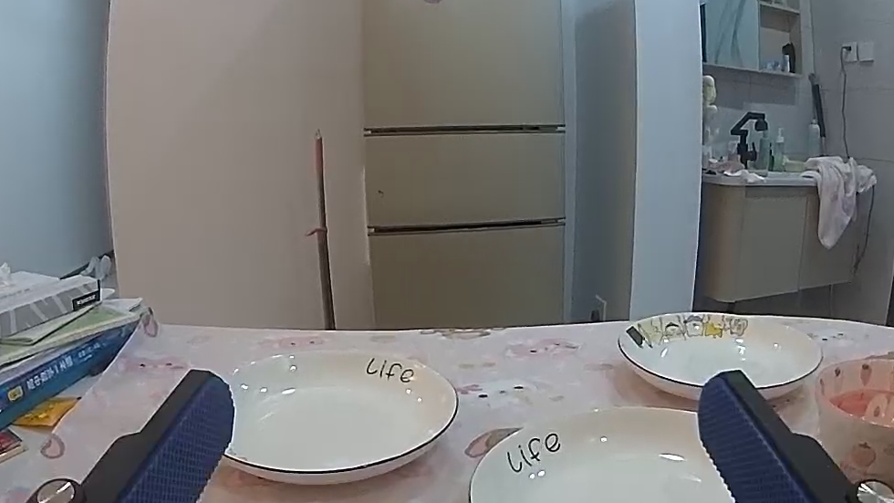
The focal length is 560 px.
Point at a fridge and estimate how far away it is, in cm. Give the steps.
Pixel: (460, 9)
Edges: (365, 83), (562, 79)
Size in the image = √((562 - 365)² + (83 - 79)²) = 197 px
Physical size ≈ 50.5 cm
Distance from the camera = focal length · physical size / size in the image = 560 · 50.5 / 197 = 143.6 cm
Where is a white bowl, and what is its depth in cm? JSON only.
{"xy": [673, 351], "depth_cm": 54.7}
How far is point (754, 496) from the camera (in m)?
0.077
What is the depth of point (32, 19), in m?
2.511
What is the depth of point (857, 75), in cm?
191.4
